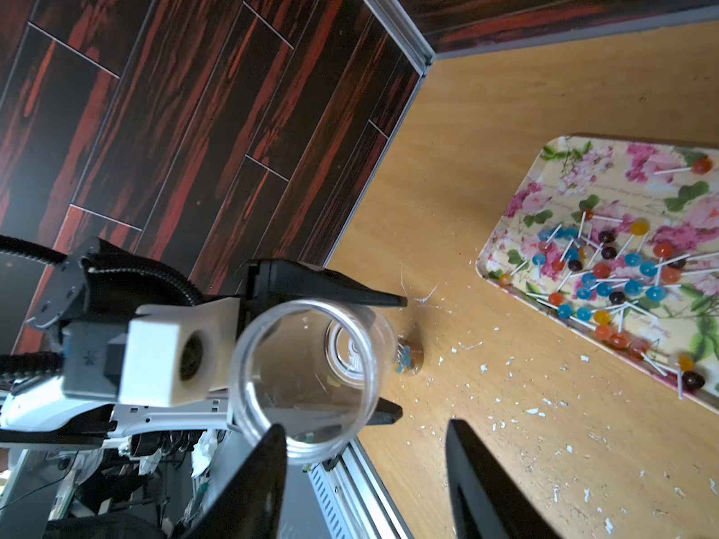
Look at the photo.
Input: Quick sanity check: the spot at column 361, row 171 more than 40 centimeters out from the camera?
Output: yes
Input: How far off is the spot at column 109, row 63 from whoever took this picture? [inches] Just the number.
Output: 19.7
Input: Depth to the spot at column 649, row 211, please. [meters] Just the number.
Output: 0.328
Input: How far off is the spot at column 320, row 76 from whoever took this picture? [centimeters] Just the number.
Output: 67.1
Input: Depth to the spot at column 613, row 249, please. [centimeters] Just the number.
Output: 33.9
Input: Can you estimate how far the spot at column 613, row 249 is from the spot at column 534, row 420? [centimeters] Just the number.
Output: 20.2
